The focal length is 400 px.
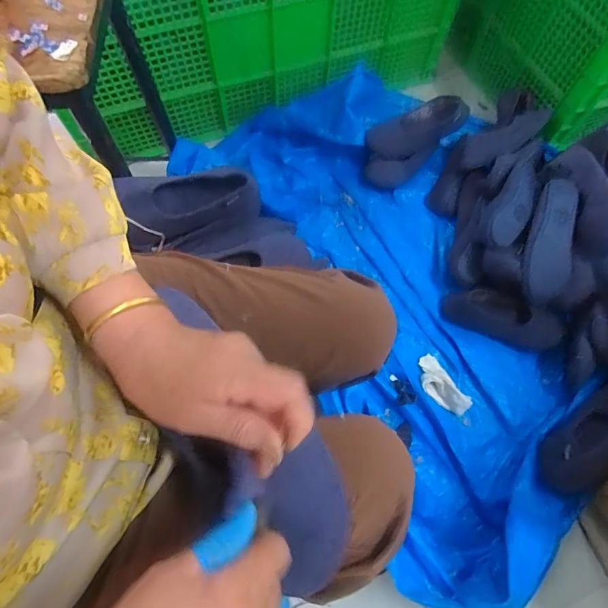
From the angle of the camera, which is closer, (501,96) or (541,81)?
(541,81)

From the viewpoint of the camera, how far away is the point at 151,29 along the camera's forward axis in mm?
781

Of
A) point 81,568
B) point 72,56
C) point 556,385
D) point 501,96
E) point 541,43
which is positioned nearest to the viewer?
point 81,568

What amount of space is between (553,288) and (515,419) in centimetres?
29.1

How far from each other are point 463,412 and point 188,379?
70.6cm

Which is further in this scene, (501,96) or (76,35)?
(501,96)

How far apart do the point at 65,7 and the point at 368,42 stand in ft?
2.536

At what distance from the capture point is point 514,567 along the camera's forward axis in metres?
0.595

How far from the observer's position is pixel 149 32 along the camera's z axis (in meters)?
0.786

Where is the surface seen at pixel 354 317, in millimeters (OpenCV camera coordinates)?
(50, 13, 390)

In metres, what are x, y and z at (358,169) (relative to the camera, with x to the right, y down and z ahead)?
(0.139, -0.344, 1.021)

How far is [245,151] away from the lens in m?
1.081

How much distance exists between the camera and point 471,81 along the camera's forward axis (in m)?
1.233

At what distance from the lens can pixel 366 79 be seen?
3.614ft

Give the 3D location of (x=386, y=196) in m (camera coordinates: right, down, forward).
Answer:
(0.209, -0.271, 1.008)

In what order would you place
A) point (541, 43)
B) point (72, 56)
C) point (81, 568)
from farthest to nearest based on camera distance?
1. point (541, 43)
2. point (72, 56)
3. point (81, 568)

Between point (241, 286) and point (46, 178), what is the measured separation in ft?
0.569

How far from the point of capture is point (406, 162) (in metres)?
1.001

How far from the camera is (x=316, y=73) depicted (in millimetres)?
1045

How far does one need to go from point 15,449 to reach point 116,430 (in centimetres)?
9.3

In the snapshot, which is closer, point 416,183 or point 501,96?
point 416,183

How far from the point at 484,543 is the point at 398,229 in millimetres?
679

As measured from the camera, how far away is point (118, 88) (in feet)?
2.852
